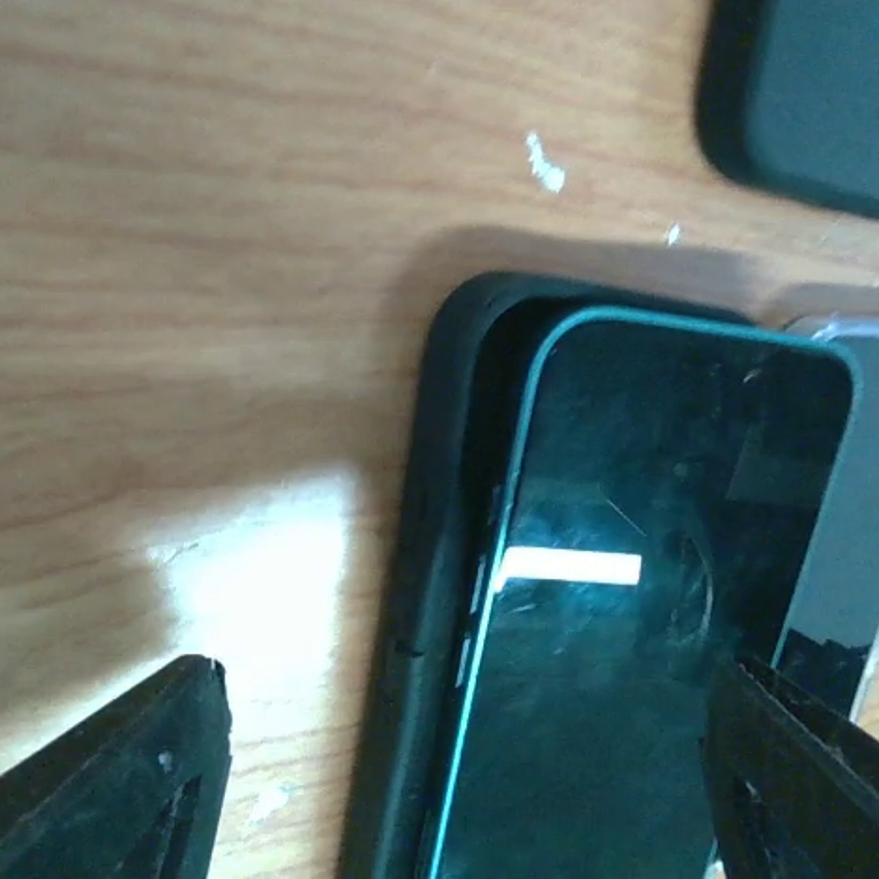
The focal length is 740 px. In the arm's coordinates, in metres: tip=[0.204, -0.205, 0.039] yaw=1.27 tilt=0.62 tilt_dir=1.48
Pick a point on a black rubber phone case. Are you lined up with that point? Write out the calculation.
Black rubber phone case: at (484, 336)
Where the gripper would land if it went straight down: (354, 597)
Gap right in the image ≈ 0.017 m
Gap up in the image ≈ 0.042 m
Image right, in the arm's axes = (cos(yaw), sin(yaw)) = (cos(1.27), sin(1.27)) = (0.296, 0.955)
Image up, in the arm's axes = (-sin(yaw), cos(yaw)) = (-0.955, 0.296)
Move = gap right * image right + gap up * image up = 0.017 * (0.296, 0.955) + 0.042 * (-0.955, 0.296) = (-0.035, 0.029) m
New position = tip + move = (0.204, -0.205) + (-0.035, 0.029) = (0.169, -0.176) m
Length of the move = sqrt((-0.035)^2 + 0.029^2) = 0.045 m
Lined up (within 0.02 m)? 0.045 >= 0.02, so no
